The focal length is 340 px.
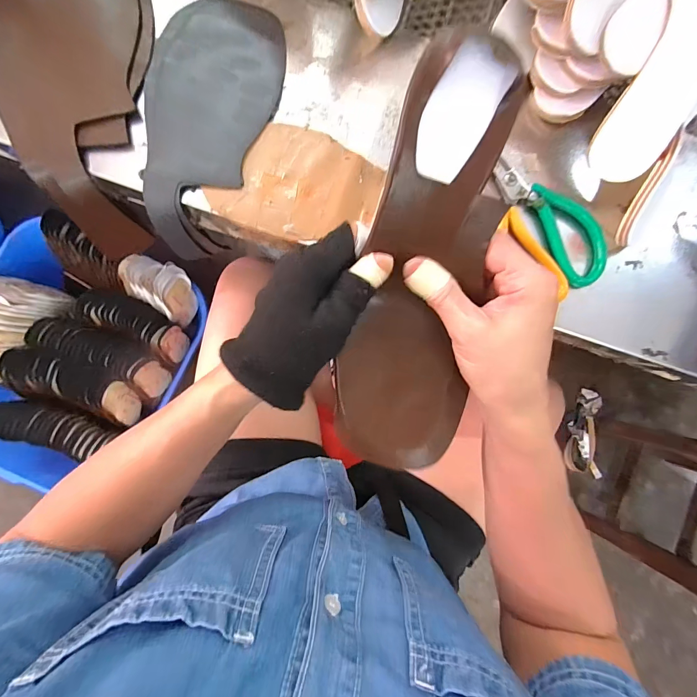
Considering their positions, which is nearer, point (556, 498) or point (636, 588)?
point (556, 498)

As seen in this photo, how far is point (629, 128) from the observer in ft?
0.943

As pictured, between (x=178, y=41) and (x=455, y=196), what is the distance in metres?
0.328

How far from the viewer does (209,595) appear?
173 millimetres

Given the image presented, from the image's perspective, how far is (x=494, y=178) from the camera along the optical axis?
0.326 m

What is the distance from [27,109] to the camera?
307 millimetres

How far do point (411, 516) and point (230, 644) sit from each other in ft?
0.923

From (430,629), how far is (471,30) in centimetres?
52.1

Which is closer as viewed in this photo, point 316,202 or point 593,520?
point 316,202

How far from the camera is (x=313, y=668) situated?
0.166 m

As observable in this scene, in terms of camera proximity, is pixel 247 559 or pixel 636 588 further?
pixel 636 588

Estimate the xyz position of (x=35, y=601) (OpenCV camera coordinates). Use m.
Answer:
(-0.165, 0.134, 0.182)

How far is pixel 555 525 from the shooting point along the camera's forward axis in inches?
9.44

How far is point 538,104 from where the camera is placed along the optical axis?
33.0 cm

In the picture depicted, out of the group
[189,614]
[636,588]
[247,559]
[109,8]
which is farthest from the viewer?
[636,588]

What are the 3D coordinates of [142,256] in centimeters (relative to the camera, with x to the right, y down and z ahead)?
(-49.2, -21.9, 82.4)

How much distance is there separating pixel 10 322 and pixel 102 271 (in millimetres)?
210

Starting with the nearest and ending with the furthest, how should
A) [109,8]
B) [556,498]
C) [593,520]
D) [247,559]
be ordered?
[247,559], [556,498], [109,8], [593,520]

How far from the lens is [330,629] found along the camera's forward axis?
0.595 feet

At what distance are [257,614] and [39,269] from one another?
114.1 centimetres

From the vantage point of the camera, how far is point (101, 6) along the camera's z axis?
0.313 metres

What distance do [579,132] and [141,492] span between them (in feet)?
1.624

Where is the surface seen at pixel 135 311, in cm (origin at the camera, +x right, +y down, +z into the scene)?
(-46.7, -8.1, 75.6)
